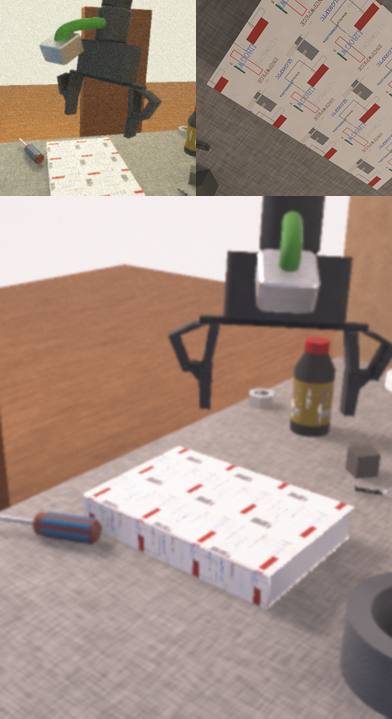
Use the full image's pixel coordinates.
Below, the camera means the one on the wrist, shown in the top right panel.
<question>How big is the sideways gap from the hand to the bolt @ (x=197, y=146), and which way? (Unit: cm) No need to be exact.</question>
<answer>left 12</answer>
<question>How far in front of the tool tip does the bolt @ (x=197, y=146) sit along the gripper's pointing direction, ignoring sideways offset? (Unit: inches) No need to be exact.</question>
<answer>4</answer>
